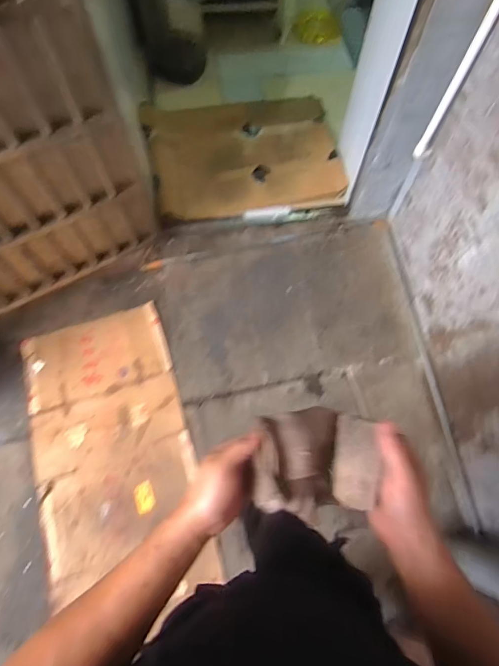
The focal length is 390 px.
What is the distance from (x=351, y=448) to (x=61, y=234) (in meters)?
1.136

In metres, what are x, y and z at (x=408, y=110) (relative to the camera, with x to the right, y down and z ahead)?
(0.477, -0.668, 1.093)

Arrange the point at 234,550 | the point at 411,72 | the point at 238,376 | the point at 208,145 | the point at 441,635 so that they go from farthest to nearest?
the point at 208,145 → the point at 238,376 → the point at 234,550 → the point at 411,72 → the point at 441,635

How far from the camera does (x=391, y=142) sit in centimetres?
121.1

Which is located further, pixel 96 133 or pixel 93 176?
pixel 93 176

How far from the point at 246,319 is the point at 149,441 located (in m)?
0.573

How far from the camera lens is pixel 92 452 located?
1454mm

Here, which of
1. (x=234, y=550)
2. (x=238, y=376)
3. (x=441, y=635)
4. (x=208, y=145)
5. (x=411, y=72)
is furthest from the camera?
(x=208, y=145)

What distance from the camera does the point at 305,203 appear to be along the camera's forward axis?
156.9 centimetres

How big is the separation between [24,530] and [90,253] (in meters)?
0.935

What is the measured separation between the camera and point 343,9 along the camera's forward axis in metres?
1.856

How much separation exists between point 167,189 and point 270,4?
116.6 centimetres

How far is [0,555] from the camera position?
132.8cm

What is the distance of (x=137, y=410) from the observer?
1.510 meters

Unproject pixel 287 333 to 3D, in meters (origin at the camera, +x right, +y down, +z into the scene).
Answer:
(0.153, -0.002, 1.522)

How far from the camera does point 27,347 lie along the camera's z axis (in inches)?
62.32

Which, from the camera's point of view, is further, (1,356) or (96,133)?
(1,356)

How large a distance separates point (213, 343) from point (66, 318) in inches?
25.23

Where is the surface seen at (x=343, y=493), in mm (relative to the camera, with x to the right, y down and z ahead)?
(109, 182, 457)

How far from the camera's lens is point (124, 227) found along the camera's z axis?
1318 millimetres

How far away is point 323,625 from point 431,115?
1.245 m

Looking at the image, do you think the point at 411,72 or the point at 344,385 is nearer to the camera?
the point at 411,72

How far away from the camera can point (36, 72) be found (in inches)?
32.03
